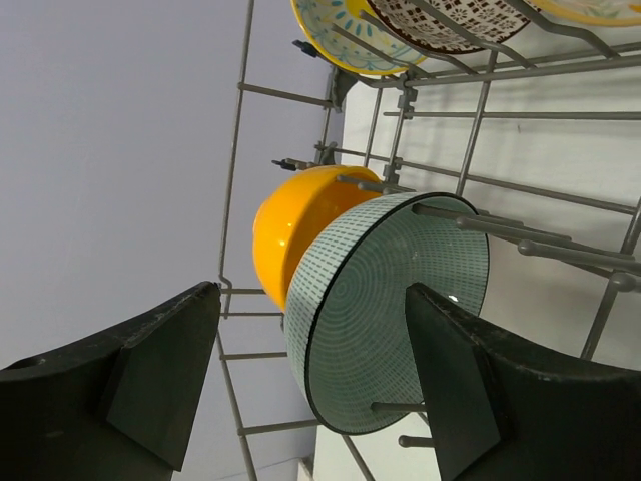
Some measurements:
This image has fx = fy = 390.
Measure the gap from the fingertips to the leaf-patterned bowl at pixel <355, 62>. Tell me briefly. 19.2 cm.
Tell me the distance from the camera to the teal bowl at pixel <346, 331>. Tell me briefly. 19.3 cm or so.
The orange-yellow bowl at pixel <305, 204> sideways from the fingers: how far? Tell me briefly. 0.4 cm left, roughly.
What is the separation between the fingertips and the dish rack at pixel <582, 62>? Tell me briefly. My estimate: 17.7 cm.
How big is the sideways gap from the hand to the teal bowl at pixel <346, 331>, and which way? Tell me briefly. Best guess: 1.7 cm right.
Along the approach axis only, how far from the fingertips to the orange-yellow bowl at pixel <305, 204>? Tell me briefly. Approx. 7.5 cm.
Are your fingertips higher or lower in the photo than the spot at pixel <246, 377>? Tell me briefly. The fingertips are higher in the photo.
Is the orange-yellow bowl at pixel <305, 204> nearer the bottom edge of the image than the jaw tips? No.
